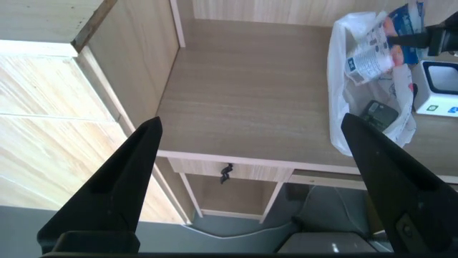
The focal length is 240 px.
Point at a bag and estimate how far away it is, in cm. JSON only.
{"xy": [388, 89], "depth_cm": 52.5}
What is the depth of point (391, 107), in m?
0.51
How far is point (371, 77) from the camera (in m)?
0.54
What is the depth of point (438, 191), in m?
0.08
